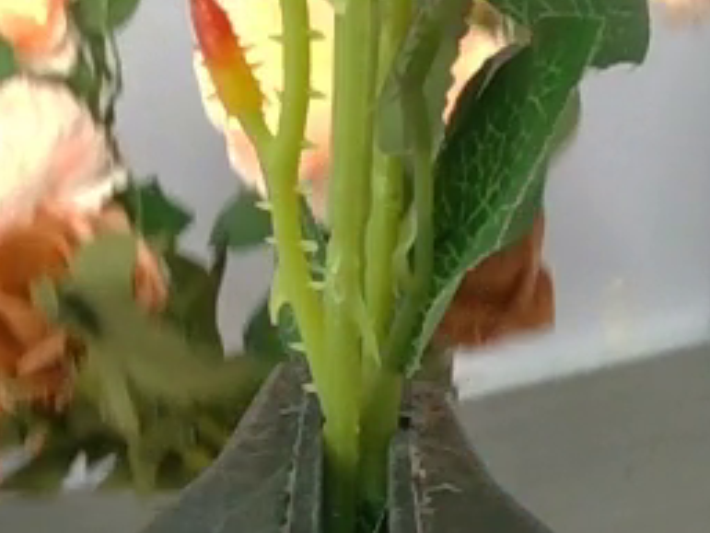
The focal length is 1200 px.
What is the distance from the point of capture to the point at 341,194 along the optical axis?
0.338 feet

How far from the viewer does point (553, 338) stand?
79.9 cm

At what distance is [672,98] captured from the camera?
2.386 ft

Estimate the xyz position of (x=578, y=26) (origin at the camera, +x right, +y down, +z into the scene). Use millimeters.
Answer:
(20, -22, 107)

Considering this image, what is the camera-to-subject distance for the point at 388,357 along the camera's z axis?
11.0 cm

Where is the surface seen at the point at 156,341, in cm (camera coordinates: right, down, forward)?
(-4.9, 1.8, 29.5)

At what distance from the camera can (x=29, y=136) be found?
1.055ft

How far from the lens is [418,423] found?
0.420 ft

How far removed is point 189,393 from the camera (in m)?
0.30

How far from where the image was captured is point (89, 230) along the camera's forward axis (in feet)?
0.97

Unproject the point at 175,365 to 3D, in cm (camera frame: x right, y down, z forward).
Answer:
(-4.5, 2.5, 29.9)

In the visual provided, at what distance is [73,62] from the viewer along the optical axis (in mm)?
385
